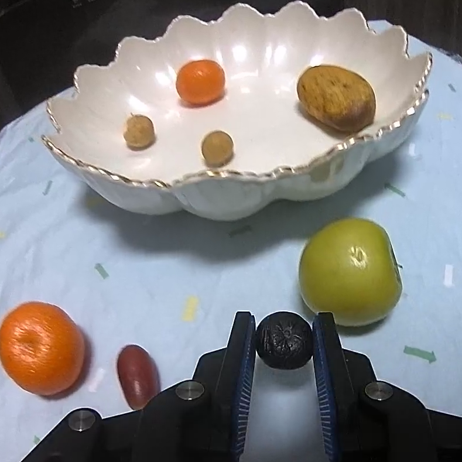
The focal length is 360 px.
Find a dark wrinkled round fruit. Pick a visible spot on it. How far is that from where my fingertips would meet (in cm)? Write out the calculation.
Where the fingertips would meet: pixel (282, 326), depth: about 13.1 cm
Dark wrinkled round fruit: pixel (282, 336), depth: about 11.5 cm
Forward = object depth - fingertip depth = 11.5 - 13.1 = -1.6 cm
Right of the fingertips: about 0.0 cm
Down from the fingertips: about -0.1 cm
Total distance = sqrt(forward^2 + right^2 + down^2) = sqrt((-1.6)^2 + 0.0^2 + (-0.1)^2) = 1.6 cm
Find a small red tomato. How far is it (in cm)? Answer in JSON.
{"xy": [136, 369], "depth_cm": 14.3}
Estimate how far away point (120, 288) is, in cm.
18.9
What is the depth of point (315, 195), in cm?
18.8
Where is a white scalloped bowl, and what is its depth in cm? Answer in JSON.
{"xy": [250, 109], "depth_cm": 29.1}
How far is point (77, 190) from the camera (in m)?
0.249
